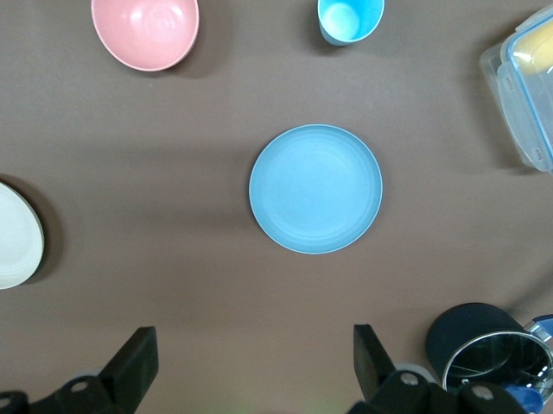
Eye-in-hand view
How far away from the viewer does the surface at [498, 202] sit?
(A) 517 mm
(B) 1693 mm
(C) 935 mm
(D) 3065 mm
(A)
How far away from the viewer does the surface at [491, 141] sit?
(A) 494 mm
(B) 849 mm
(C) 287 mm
(A)
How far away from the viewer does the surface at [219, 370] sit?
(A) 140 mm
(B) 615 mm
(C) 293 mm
(B)
